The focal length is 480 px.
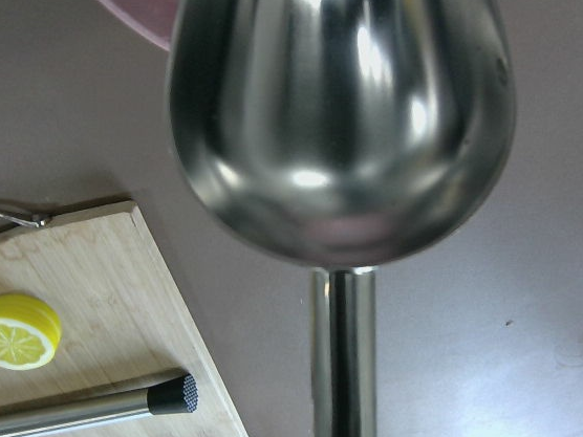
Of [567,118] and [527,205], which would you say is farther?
[527,205]

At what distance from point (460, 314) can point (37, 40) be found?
0.378 metres

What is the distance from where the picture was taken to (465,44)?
0.091 m

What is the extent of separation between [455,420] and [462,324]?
0.502ft

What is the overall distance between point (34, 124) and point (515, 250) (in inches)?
14.21

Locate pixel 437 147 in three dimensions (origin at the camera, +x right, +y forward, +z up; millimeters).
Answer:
(28, 94, 14)

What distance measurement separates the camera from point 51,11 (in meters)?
0.271

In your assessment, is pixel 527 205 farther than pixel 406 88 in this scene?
Yes

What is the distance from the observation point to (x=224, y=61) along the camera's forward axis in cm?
8.9

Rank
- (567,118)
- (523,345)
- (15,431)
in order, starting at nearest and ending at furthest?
(567,118), (15,431), (523,345)

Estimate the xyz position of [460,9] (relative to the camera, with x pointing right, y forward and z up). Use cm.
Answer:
(3.1, 8.9, 3.8)

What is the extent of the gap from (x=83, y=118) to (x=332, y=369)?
27.1 centimetres

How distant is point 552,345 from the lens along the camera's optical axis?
0.456 metres

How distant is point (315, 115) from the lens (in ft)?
0.282

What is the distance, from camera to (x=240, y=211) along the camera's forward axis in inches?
3.93

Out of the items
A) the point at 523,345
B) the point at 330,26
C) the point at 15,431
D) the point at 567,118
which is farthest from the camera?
the point at 523,345

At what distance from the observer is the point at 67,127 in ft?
1.014

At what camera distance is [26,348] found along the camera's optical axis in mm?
365

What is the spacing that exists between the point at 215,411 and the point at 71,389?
0.421ft

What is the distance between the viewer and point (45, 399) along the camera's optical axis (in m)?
0.429

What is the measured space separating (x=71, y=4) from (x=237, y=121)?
23.2cm

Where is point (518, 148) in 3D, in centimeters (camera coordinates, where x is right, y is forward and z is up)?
(15.8, 33.5, 4.9)

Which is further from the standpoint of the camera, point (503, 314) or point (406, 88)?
point (503, 314)
